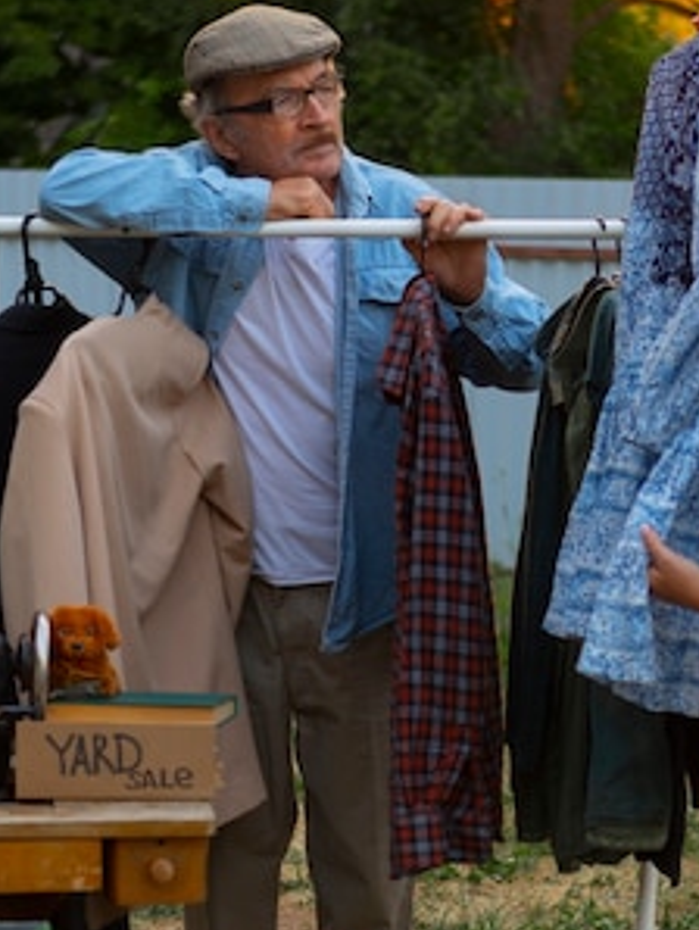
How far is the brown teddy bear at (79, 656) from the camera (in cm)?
428.5
